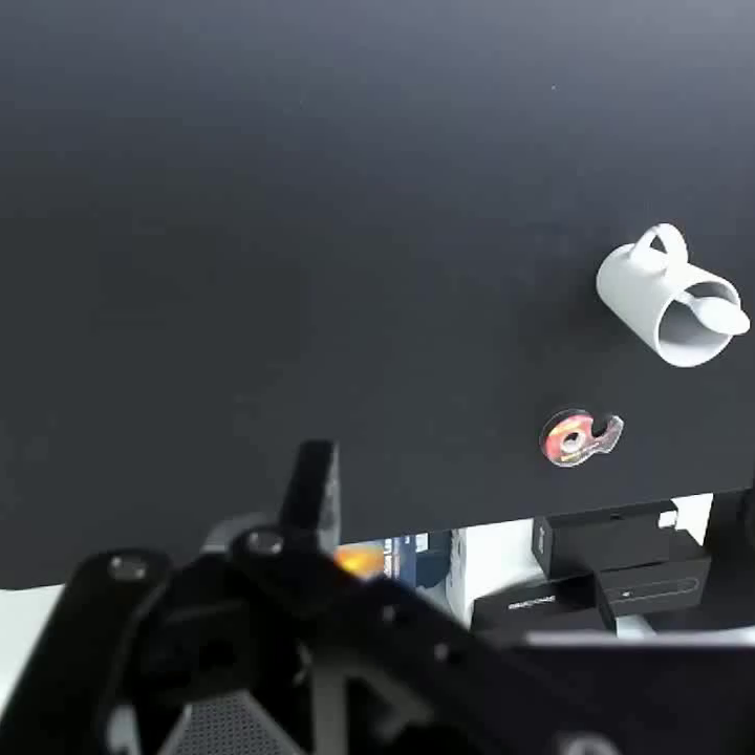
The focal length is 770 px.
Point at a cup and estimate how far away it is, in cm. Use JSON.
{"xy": [645, 274], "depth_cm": 71.0}
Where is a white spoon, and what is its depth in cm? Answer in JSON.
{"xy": [719, 316], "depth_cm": 70.1}
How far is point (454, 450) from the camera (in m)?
0.850
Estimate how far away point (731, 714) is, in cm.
8.5
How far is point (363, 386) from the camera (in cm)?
78.6
